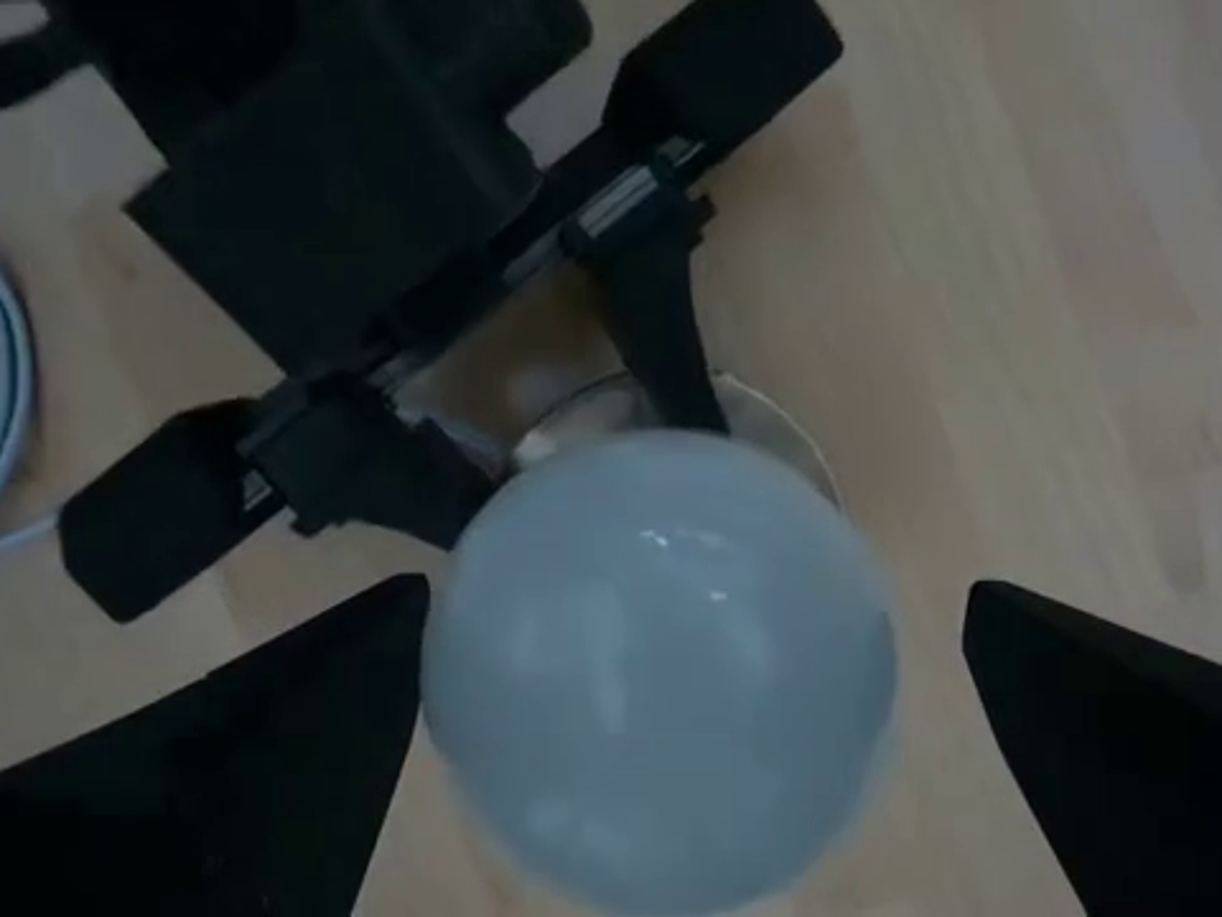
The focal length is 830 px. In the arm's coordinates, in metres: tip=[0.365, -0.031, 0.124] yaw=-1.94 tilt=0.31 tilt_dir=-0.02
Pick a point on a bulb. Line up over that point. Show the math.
Bulb: at (663, 653)
Spot straight below the gripper: (694, 603)
Gap right in the picture ≈ -0.003 m
Gap up in the picture ≈ -0.002 m
Picture right, in the arm's axes = (cos(yaw), sin(yaw)) = (cos(-1.94), sin(-1.94)) = (-0.361, -0.933)
Picture up, in the arm's axes = (-sin(yaw), cos(yaw)) = (0.933, -0.361)
Move = gap right · picture right + gap up · picture up = -0.003 · (-0.361, -0.933) + (-0.002) · (0.933, -0.361) = (-0.001, 0.004) m
New position = tip + move = (0.365, -0.031) + (-0.001, 0.004) = (0.364, -0.027) m
Distance to move = √((-0.001)² + 0.004²) = 0.004 m
Already lined up (within 0.02 m)? 0.004 < 0.02, so yes
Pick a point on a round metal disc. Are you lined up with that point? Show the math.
Round metal disc: at (604, 408)
Spot straight below the gripper: (694, 603)
Gap right in the picture ≈ -0.028 m
Gap up in the picture ≈ 0.025 m
Picture right, in the arm's axes = (cos(yaw), sin(yaw)) = (cos(-1.94), sin(-1.94)) = (-0.361, -0.933)
Picture up, in the arm's axes = (-sin(yaw), cos(yaw)) = (0.933, -0.361)
Move = gap right · picture right + gap up · picture up = -0.028 · (-0.361, -0.933) + 0.025 · (0.933, -0.361) = (0.033, 0.017) m
New position = tip + move = (0.365, -0.031) + (0.033, 0.017) = (0.398, -0.014) m
Distance to move = √(0.033² + 0.017²) = 0.037 m
Lined up (within 0.02 m)? 0.037 ≥ 0.02, so no
